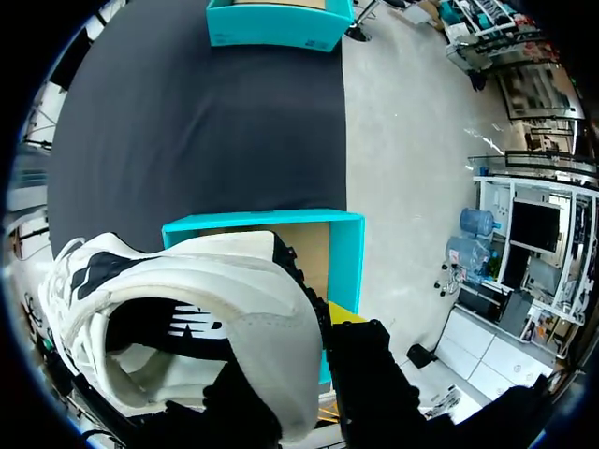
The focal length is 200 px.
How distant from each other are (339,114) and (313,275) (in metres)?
0.370

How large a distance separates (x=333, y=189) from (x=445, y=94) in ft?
7.393

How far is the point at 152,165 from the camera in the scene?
291 mm

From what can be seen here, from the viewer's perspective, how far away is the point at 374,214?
4.476 feet

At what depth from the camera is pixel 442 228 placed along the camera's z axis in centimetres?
162.2

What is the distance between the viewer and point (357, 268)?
1.013 feet

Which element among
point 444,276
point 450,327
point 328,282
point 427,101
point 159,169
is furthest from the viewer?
point 450,327

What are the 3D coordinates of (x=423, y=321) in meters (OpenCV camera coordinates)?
(1.275, 1.046, 1.831)

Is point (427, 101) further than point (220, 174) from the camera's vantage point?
Yes

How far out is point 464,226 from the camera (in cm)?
170.7

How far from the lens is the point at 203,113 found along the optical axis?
305 mm

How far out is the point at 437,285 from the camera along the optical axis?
173.6 cm

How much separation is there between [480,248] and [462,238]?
0.906 feet

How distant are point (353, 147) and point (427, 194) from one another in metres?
0.808

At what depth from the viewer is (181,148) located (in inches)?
12.04

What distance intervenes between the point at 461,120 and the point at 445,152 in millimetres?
697

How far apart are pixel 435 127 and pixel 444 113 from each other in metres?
0.299

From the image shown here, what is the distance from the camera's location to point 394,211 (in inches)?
55.68

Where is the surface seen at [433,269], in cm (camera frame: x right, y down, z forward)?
(122.3, 39.8, 169.1)

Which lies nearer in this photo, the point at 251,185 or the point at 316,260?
the point at 251,185

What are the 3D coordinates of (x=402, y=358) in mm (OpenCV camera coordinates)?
(1133, 1611, 1896)

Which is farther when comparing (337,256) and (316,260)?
(316,260)

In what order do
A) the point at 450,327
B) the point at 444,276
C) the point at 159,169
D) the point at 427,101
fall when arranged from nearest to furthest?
the point at 159,169 → the point at 427,101 → the point at 444,276 → the point at 450,327
